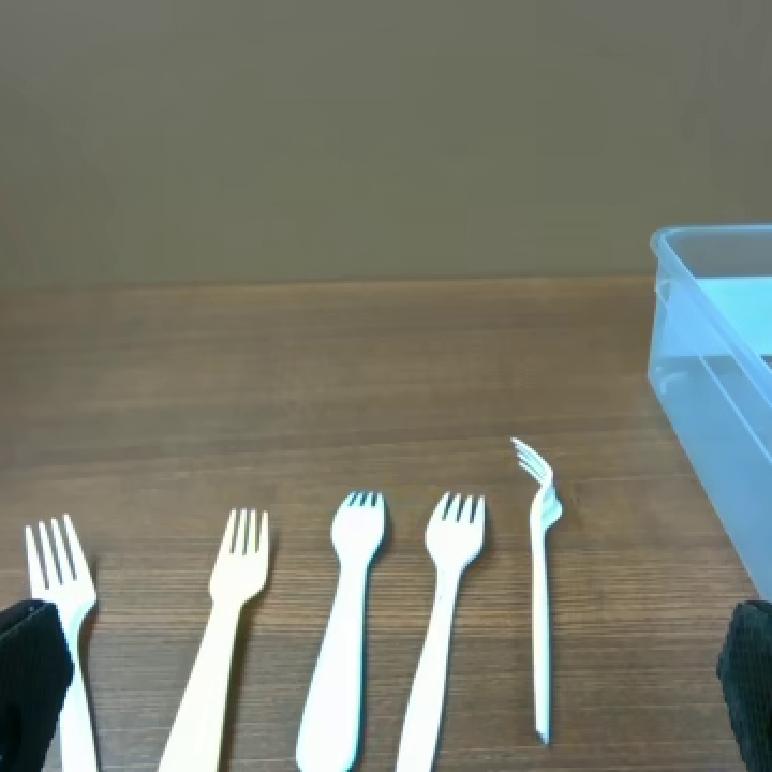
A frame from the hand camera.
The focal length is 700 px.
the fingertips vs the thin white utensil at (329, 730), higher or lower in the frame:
Higher.
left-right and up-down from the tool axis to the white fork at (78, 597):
Left: 0.15 m, then down: 0.16 m.
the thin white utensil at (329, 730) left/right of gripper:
Left.
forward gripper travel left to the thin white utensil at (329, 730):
0.11 m.
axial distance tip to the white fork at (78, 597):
0.17 m.
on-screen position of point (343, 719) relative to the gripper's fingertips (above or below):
Below.
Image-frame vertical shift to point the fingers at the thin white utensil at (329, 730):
Down.
